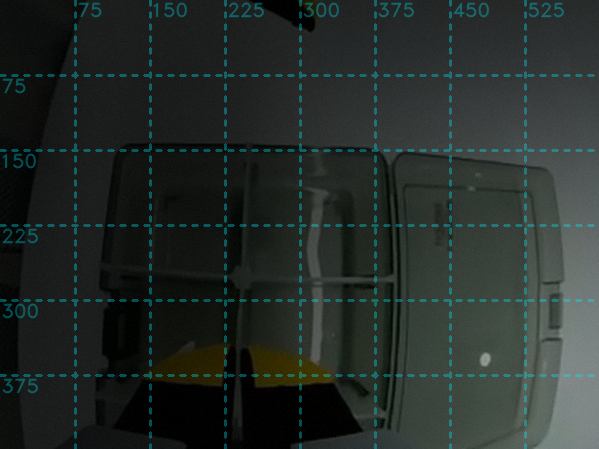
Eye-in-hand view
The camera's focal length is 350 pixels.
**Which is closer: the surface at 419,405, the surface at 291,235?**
The surface at 419,405

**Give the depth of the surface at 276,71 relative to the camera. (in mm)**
Approx. 199 mm

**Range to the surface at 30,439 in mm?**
Approx. 138 mm

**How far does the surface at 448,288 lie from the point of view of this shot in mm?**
Approx. 157 mm

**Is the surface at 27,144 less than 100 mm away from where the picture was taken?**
No

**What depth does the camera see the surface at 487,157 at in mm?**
Approx. 203 mm

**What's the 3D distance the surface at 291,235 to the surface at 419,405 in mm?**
Approx. 109 mm

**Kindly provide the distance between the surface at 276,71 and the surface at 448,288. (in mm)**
Approx. 155 mm

